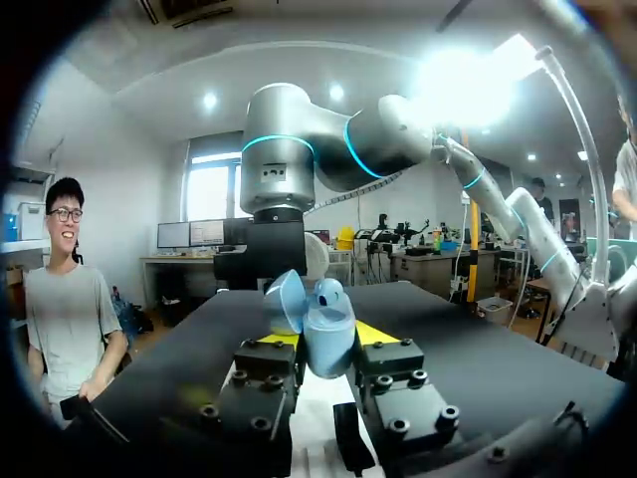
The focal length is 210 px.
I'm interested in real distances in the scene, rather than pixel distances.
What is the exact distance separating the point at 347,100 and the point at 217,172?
2094 millimetres

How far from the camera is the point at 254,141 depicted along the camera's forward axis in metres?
0.217

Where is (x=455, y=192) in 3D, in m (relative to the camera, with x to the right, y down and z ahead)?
(2.111, -0.843, 2.943)

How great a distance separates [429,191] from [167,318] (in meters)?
3.867

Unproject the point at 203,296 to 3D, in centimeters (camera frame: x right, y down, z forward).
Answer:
(-172.9, 73.3, 247.9)

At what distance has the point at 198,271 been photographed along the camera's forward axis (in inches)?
96.59

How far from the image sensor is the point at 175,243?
2155mm

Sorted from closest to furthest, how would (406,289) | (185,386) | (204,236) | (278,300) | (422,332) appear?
(278,300), (185,386), (422,332), (406,289), (204,236)

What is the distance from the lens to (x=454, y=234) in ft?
7.900

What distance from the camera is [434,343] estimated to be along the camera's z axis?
0.295 m

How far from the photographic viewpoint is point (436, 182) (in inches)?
114.50

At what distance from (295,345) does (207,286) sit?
2949 mm

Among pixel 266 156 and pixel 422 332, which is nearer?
pixel 266 156

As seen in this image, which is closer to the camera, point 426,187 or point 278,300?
point 278,300

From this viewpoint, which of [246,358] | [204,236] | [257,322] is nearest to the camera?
[246,358]

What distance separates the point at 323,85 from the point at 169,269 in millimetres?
3066

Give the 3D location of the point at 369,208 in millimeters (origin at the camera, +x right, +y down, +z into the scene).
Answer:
(576, -482, 2832)

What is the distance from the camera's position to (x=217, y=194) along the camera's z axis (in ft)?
8.894

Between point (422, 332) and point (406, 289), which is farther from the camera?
point (406, 289)

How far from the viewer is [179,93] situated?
1.389 metres

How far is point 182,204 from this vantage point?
251.0cm

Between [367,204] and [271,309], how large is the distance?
9.349 feet

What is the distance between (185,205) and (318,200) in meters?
2.025
